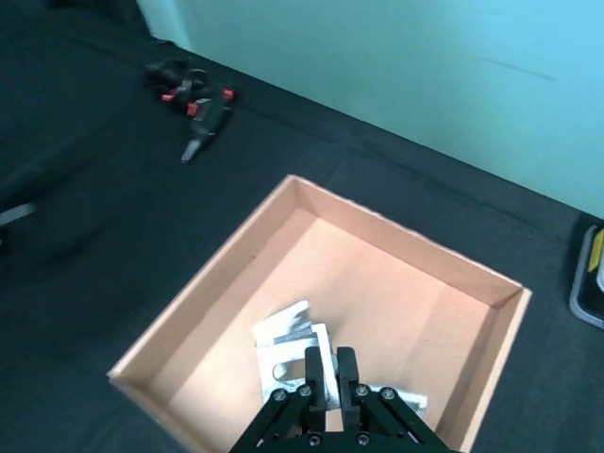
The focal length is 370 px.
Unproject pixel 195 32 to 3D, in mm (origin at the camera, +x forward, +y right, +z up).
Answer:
(916, -262, 484)

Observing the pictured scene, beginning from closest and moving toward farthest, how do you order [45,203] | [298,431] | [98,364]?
[298,431] < [98,364] < [45,203]

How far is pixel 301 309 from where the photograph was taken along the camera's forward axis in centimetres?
25.5

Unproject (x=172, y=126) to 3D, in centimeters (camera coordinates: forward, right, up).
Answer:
(42.2, -14.7, 11.4)

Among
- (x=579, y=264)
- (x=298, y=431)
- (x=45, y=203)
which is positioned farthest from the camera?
(x=45, y=203)

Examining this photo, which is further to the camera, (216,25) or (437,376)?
(216,25)

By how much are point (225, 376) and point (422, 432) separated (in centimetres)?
18.1

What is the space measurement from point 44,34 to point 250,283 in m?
0.53

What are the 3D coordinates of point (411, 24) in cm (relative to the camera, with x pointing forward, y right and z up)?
(57.7, 17.3, 31.9)

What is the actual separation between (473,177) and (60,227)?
39.7 cm

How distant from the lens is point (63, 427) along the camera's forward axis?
9.93 inches

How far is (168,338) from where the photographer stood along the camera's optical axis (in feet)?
0.86

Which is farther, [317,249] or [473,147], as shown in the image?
[473,147]

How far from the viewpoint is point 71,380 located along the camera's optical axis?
27.0cm

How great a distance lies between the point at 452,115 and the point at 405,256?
448 mm

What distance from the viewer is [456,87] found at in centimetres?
60.9

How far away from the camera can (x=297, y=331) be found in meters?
0.25

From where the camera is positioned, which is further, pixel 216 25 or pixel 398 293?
pixel 216 25

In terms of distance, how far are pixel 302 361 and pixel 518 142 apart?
55.2cm

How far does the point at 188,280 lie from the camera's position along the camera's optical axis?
1.028ft

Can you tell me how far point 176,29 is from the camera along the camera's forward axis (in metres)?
0.96

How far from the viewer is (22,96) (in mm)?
466

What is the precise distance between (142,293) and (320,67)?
2.012 ft
